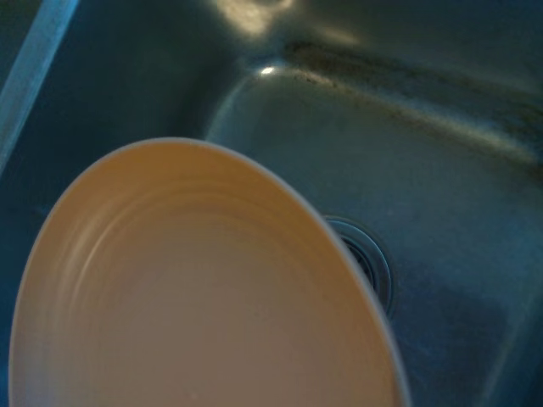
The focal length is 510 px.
Q: What's the distance from my viewpoint to the point at (x=405, y=103), in millimeters?
A: 420 millimetres
Q: The point at (x=462, y=140) is how far from the camera, in millimeters?
A: 404 millimetres
Q: Is the point at (x=503, y=128) at less than 210 millimetres from the camera?
A: no
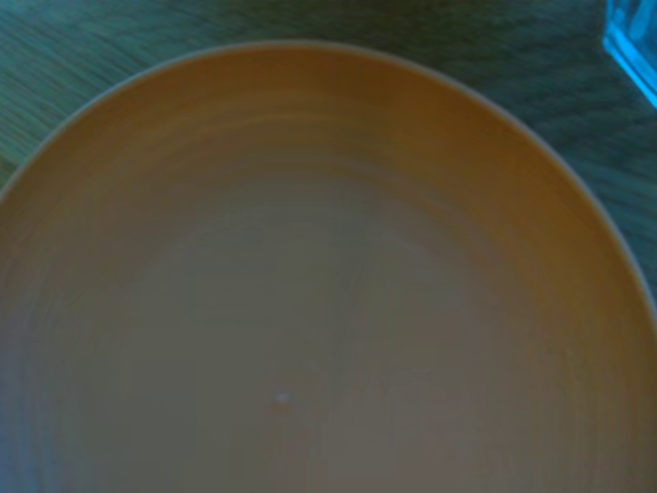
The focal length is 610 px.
Q: What's the distance from my viewpoint to the point at (x=152, y=16), in millimeters?
A: 205 millimetres
Q: The point at (x=415, y=45) is how far from the camera, in millimeters?
A: 184 millimetres
Q: Is the point at (x=111, y=23) at less than 96 millimetres from the camera?
A: no
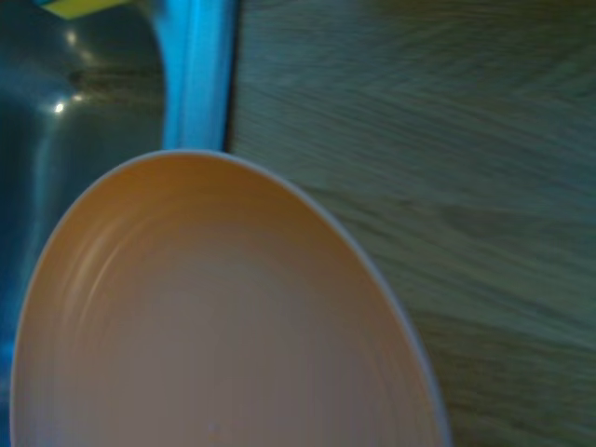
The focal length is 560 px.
Q: What's the distance from my viewpoint to the point at (x=582, y=163), in millimeters?
A: 217 millimetres
Q: The point at (x=480, y=333) is how far from the camera, in millimeters?
A: 232 millimetres
Q: Is the point at (x=581, y=386) at less than 500 millimetres from the camera?
A: yes
